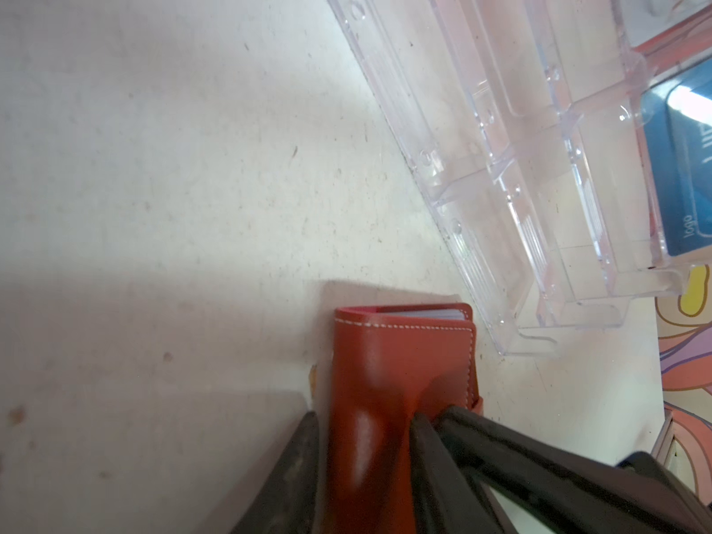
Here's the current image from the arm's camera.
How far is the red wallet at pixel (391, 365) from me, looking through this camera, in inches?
3.8 in

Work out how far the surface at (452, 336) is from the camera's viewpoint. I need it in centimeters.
11.6 cm

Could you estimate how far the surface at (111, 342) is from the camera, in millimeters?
70 mm

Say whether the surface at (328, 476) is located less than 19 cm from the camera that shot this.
Yes

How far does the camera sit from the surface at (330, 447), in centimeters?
9.5 cm

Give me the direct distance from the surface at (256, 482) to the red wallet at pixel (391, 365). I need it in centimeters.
5.0 cm

